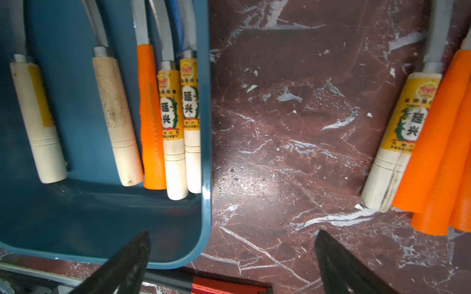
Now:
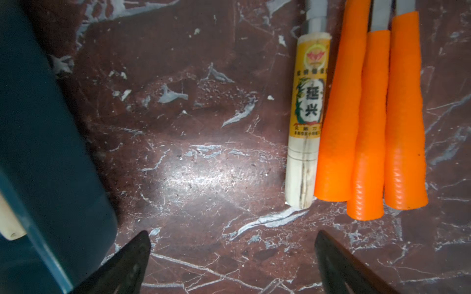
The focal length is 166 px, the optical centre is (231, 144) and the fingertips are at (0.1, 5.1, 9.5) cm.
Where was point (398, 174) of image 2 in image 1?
[467, 199]
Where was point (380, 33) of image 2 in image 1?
out of view
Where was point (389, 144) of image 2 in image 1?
[465, 173]
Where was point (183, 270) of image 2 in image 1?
[244, 249]
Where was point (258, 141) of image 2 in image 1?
[348, 148]
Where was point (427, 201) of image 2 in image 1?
out of view
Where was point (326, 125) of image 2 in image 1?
[418, 146]
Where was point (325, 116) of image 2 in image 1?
[419, 138]
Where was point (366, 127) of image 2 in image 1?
[450, 155]
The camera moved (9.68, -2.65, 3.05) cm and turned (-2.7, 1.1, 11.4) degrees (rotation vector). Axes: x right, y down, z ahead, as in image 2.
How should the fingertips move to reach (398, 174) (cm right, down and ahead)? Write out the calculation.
In image 1: (467, 199)
Lens distortion: small
Corrected for the turn = (467, 199) rotated by (2.7, -1.1, -11.4) degrees = (461, 144)
Disparity in x = 461 - 398 = 63 px
Pixels from centre = 461 - 231 = 230 px
Depth = (focal length * move right - pixels from centre * move ahead) / disparity = (166 * 9.68 - 230 * 3.05) / 63 = (1606.88 - 701.5) / 63 = 905.38 / 63 = 14.4 cm
Right of the camera: about 14.6 cm
Down from the camera: about 2.4 cm
Offset = (right, down, depth) - fingertips = (14.6, 2.4, 14.4) - (0.1, 5.1, 9.5) = (14.5, -2.7, 4.9) cm
Would closing now pinch that exact spot? no
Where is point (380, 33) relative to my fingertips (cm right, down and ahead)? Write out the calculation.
In image 1: out of view, so can't triangulate
Estimated depth: about 11.7 cm
Right of the camera: about 10.6 cm
Down from the camera: about -7.4 cm
Offset = (right, down, depth) - fingertips = (10.6, -7.4, 11.7) - (0.1, 5.1, 9.5) = (10.5, -12.5, 2.2) cm
Would closing now pinch that exact spot? no
